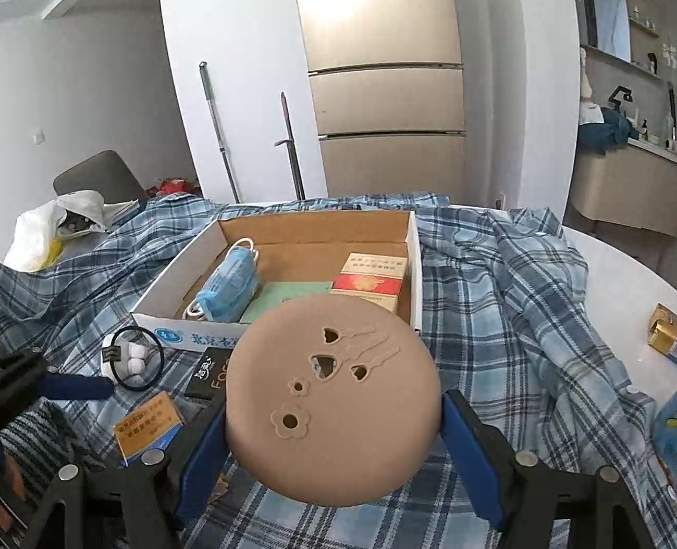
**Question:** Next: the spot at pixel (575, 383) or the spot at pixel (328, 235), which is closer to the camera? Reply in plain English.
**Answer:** The spot at pixel (575, 383) is the nearer one.

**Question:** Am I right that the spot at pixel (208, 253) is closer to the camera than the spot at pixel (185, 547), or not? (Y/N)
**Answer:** N

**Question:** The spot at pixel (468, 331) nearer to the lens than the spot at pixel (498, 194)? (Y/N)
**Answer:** Y

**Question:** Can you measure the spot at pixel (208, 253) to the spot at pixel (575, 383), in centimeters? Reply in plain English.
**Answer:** They're about 38.0 cm apart.

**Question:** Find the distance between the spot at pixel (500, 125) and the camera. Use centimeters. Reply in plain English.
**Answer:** It's 125.8 cm away.

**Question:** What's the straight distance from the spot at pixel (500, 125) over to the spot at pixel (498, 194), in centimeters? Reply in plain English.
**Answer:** roughly 35.0 cm

